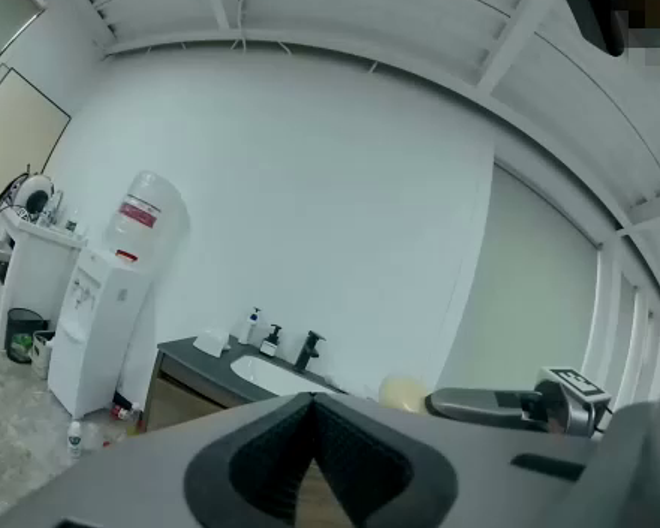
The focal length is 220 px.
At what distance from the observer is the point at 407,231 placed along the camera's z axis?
1119 mm

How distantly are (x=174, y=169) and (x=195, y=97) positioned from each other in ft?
2.18

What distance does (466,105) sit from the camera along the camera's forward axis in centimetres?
140.3

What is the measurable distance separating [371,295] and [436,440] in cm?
99.6

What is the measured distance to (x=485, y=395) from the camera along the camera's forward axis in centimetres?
15.4

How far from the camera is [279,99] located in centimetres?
129.5

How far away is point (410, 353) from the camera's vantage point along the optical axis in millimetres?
983

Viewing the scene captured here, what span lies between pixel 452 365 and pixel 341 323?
0.62m

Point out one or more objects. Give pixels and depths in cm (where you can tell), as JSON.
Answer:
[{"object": "white sink", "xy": [274, 374], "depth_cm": 80.3}, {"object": "white water dispenser", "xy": [121, 298]}, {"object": "soap", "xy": [404, 391], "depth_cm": 18.3}]

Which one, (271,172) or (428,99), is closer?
(271,172)

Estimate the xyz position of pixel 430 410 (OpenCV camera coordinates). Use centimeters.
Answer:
(8.8, 12.2, 16.3)

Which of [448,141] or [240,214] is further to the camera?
[448,141]

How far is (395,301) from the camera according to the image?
1034mm

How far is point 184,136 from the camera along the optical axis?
119.6 centimetres

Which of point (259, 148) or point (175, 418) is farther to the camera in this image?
point (259, 148)

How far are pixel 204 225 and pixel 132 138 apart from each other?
3.498 ft

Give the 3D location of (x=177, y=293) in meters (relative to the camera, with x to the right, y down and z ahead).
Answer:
(-0.758, 0.138, 0.971)

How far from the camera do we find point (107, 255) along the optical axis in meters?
0.74
